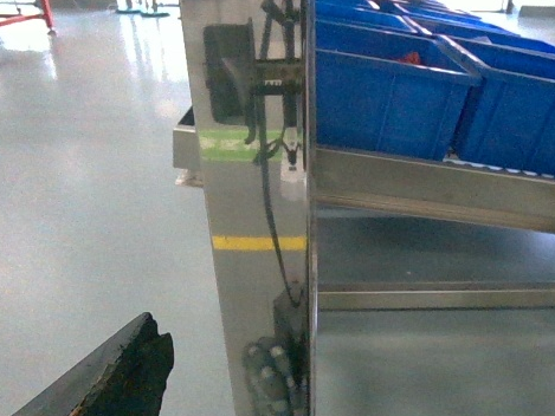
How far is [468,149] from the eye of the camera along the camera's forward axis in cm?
84.9

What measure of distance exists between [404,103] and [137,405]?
0.787 m

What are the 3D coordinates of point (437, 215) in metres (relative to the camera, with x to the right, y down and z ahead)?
(0.292, 0.014, 0.853)

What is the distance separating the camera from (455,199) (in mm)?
837

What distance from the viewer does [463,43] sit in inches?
41.92

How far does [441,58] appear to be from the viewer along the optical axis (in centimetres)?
97.0

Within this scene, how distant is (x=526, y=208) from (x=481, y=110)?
0.201 m

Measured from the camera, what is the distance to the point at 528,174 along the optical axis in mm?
831

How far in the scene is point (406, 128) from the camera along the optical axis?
0.828 m

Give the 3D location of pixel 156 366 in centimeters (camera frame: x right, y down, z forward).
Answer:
(-2.4, 3.2, 9.5)

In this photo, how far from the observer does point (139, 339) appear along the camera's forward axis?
89mm

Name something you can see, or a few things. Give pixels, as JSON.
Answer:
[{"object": "steel post", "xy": [249, 228]}]

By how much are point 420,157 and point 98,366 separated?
0.836m

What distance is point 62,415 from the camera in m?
0.071
